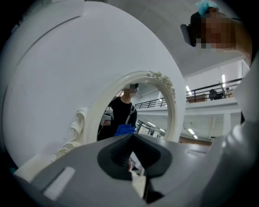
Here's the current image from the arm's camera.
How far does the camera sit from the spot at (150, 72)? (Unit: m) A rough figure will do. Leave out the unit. 0.31
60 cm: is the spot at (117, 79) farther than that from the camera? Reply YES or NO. NO
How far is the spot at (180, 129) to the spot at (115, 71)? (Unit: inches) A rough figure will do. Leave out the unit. 30
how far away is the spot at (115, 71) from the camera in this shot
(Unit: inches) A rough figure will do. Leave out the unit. 10
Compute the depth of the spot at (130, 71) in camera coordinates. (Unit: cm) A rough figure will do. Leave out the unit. 29
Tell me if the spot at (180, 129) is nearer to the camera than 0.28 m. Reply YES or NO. NO
